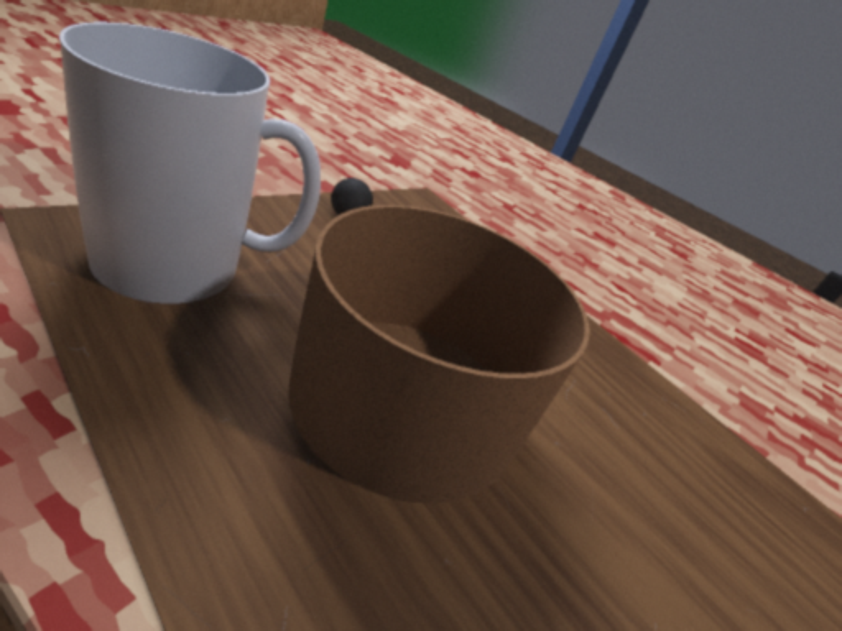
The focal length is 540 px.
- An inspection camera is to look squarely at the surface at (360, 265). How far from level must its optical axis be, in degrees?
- Around 1°.
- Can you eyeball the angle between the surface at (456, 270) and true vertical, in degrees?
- Around 0°.
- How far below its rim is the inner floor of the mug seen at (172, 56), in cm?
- Around 11.9 cm.
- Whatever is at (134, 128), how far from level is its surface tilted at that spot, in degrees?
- Around 89°.
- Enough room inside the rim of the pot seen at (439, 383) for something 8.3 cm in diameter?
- Yep.
